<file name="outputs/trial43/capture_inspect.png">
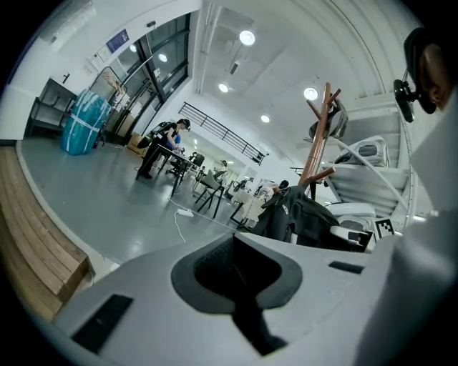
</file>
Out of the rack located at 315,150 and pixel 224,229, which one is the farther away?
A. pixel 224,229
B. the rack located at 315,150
A

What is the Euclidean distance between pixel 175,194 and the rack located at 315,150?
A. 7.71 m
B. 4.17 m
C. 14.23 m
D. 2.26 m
D

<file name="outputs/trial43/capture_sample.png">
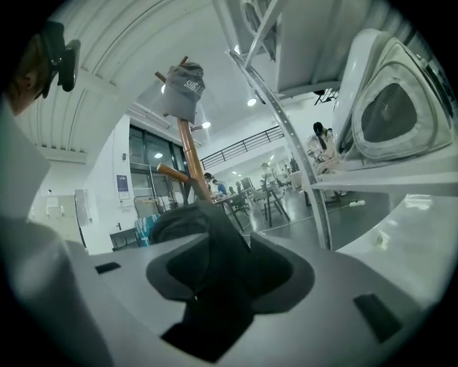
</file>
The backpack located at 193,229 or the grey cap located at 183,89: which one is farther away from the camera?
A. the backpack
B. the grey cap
B

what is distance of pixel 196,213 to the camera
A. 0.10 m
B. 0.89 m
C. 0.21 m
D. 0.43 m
C

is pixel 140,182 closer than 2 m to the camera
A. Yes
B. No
B

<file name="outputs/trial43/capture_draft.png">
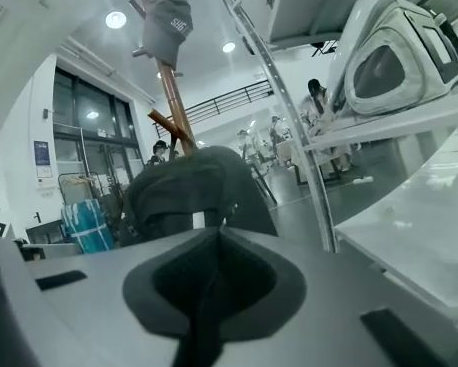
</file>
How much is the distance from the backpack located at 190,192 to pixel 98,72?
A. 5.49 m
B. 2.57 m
A

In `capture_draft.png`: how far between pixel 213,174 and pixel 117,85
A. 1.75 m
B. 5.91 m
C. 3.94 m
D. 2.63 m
B

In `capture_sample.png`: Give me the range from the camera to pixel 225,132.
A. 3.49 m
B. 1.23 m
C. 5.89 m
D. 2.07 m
C

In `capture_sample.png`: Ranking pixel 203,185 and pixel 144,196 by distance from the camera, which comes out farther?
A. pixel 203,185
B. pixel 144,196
B

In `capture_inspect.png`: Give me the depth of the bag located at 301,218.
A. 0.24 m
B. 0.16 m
A

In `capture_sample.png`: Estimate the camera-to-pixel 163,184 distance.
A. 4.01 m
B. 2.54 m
A

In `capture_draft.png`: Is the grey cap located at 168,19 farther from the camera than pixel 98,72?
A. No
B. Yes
A

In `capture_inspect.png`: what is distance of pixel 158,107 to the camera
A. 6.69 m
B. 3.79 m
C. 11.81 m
B

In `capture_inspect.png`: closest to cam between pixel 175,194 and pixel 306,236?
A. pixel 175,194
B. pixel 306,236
B

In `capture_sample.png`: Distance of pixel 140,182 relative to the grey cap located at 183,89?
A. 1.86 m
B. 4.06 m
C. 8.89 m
B

